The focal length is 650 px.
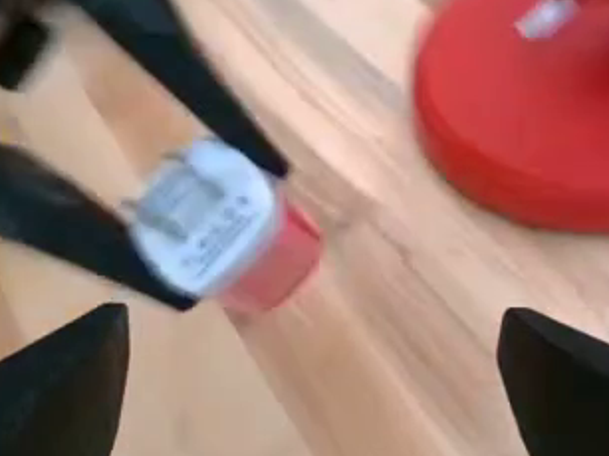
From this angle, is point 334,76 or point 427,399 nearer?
point 427,399

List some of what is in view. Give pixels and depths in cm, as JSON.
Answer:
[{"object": "adapter", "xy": [215, 230], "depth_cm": 13.3}]

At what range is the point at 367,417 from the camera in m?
0.251

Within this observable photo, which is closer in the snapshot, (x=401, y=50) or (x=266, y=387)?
(x=266, y=387)

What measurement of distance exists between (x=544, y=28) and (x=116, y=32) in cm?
21.4

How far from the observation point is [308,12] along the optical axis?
1.212 feet

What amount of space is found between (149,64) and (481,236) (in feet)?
0.592

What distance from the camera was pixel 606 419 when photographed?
0.269 ft

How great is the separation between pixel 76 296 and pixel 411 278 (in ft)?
0.529

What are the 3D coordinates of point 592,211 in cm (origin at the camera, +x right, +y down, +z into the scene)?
(10.7, -0.6, 24.9)

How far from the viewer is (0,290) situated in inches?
12.69

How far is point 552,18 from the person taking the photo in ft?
0.950

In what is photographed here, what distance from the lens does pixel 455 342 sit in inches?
10.14

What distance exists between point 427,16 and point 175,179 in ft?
0.815

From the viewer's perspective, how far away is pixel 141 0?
5.37 inches

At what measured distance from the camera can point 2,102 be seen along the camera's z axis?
397 mm

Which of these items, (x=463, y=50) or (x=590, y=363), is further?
(x=463, y=50)

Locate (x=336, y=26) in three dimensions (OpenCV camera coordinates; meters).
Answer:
(0.017, -0.112, 0.359)
